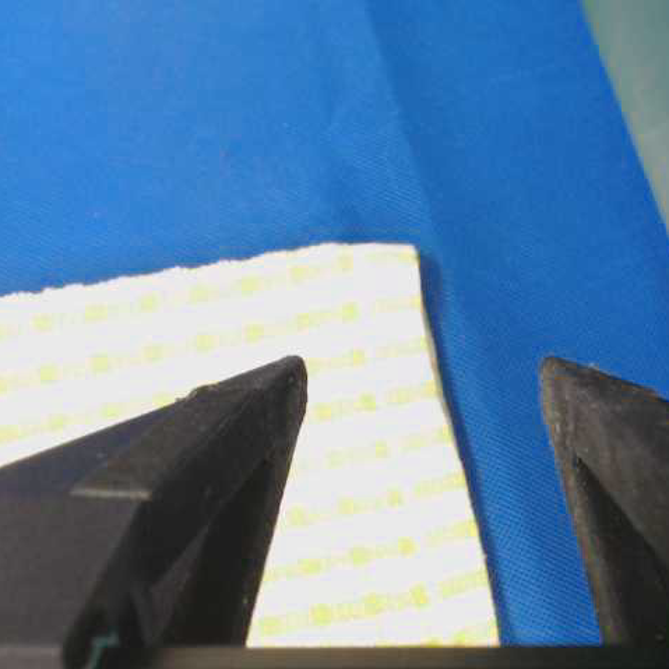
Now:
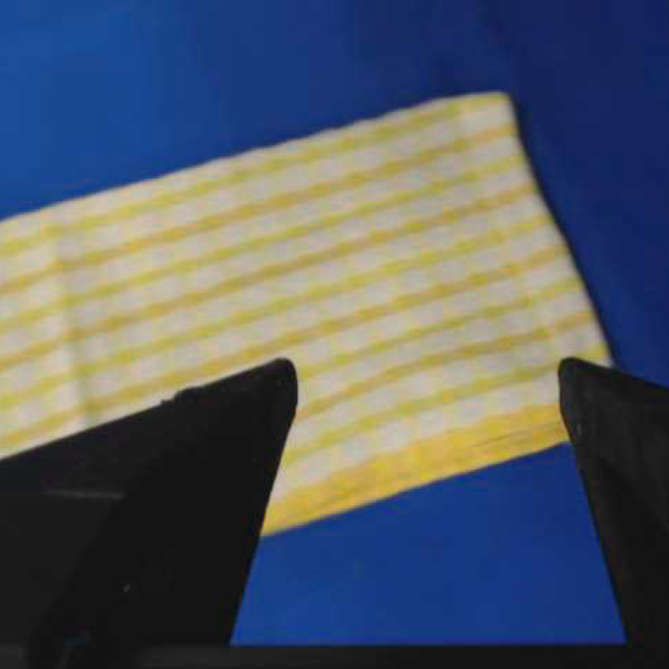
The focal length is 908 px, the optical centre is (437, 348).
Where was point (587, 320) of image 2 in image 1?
[484, 581]
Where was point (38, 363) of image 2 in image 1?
out of view
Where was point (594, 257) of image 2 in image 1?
[504, 490]
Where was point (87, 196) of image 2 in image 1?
out of view
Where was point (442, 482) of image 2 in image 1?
out of view
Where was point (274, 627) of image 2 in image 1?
out of view
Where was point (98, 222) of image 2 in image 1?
out of view
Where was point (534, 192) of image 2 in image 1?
[442, 393]
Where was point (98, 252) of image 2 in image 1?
out of view
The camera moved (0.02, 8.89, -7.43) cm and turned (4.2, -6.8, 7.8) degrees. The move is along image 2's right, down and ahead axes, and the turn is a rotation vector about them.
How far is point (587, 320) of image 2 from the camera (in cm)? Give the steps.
Match in image 1: (484, 581)
Lens distortion: small
Without the rotation = (484, 581) rotated by (-4.2, 6.8, -7.8) degrees = (632, 641)
Parallax in y = 641 − 320 = 321 px
Pixels from centre = 641 − 348 = 293 px
Depth = (focal length × move down − pixels from centre × move ahead) ÷ parallax = (908 × 8.89 − 293 × (-7.43)) ÷ 321 = (8072.12 − (-2176.99)) ÷ 321 = 10249.11 ÷ 321 = 31.9 cm
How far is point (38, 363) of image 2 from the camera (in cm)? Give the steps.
Match in image 1: out of view, so can't triangulate
Estimated depth ≈ 31.5 cm
